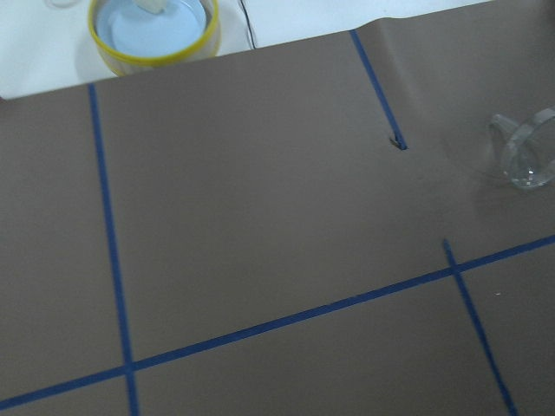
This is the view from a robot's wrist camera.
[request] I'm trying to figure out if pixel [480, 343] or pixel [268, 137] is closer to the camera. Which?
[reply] pixel [480, 343]
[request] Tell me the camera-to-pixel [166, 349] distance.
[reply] 453 millimeters
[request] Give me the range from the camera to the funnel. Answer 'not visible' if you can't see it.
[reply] 566 millimeters
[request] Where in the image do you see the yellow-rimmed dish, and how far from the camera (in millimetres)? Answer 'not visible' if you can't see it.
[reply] [154, 27], 600 millimeters
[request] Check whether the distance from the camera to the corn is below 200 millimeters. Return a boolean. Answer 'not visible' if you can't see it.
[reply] not visible
